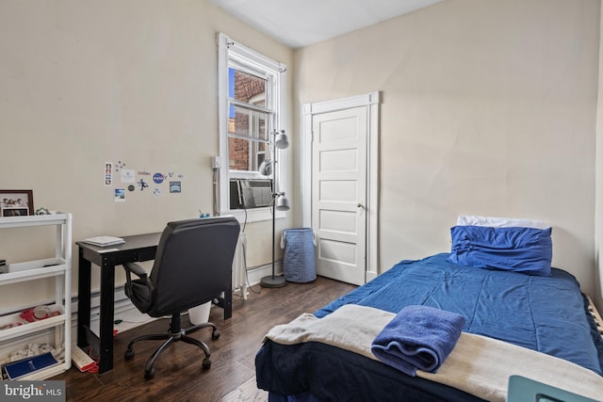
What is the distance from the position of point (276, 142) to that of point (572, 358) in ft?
10.0

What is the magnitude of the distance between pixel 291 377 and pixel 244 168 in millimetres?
2732

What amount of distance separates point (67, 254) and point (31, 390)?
0.74 m

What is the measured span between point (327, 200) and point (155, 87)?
7.29 ft

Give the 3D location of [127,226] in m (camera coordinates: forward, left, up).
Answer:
(2.55, 1.42, -0.21)

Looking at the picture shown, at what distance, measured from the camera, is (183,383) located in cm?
184

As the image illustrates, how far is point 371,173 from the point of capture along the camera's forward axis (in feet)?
11.6

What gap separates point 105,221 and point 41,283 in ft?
1.82

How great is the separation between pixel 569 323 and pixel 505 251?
0.98 metres

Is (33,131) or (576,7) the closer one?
(33,131)

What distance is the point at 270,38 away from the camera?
3.80m

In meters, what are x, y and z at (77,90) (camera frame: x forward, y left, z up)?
(2.24, 1.61, 0.79)

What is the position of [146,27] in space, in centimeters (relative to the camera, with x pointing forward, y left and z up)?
(262, 131, 146)

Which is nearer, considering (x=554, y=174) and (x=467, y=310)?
(x=467, y=310)

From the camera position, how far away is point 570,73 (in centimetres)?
248

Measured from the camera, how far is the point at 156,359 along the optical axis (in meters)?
2.05

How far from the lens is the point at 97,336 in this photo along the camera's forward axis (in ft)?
6.72

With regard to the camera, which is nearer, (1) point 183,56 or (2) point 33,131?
(2) point 33,131

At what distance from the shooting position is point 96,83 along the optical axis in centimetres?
234

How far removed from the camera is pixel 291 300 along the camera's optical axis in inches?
125

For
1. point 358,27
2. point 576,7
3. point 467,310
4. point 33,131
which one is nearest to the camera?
point 467,310

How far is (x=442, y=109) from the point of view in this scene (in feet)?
10.1

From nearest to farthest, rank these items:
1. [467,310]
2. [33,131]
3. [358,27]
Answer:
[467,310] → [33,131] → [358,27]
